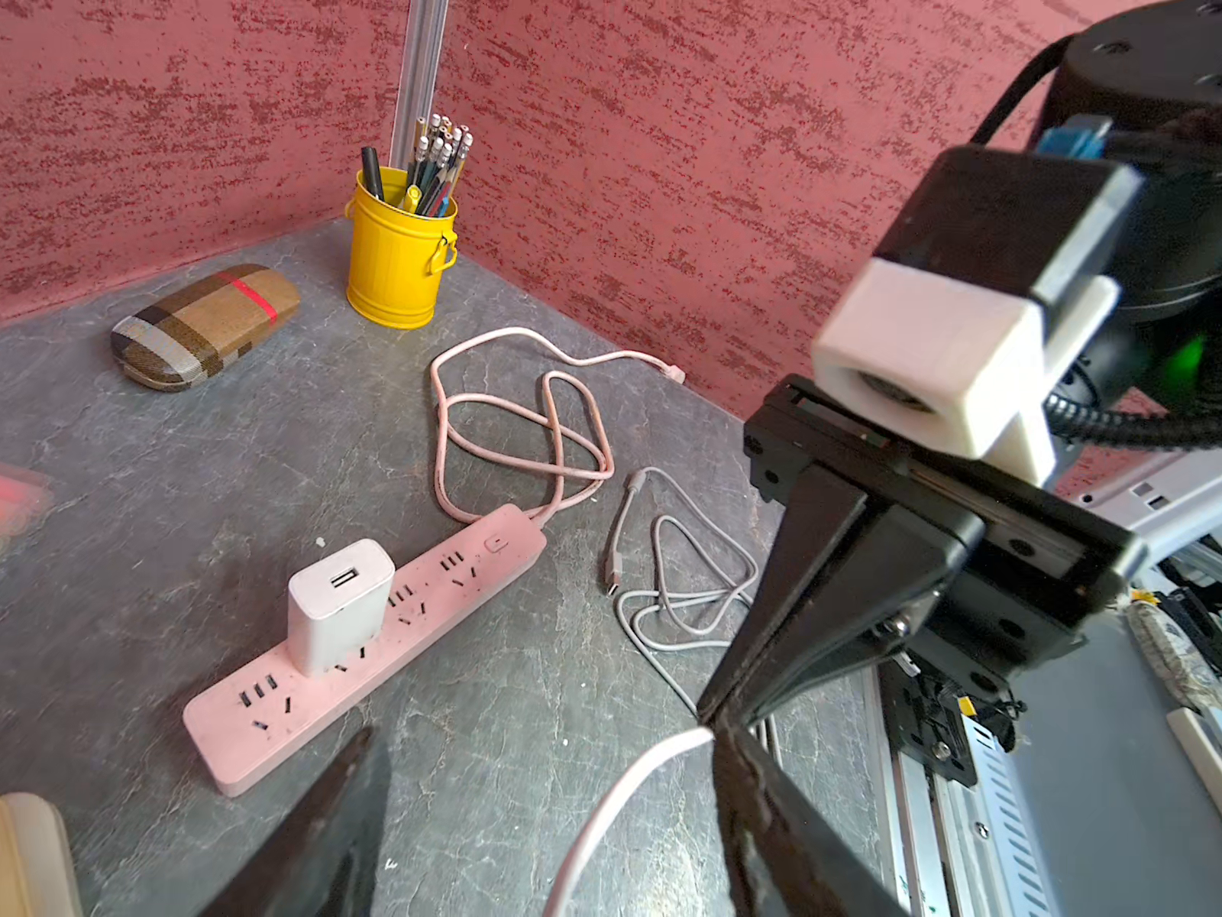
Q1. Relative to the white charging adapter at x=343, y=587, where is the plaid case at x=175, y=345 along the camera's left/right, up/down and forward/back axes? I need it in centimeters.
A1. 17.7 cm left; 13.3 cm up; 13.3 cm forward

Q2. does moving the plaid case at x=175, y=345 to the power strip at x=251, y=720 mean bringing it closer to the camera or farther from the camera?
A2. closer

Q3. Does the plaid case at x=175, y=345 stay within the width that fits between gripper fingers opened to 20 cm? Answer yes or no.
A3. yes

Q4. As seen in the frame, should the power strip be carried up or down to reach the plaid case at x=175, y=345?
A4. up

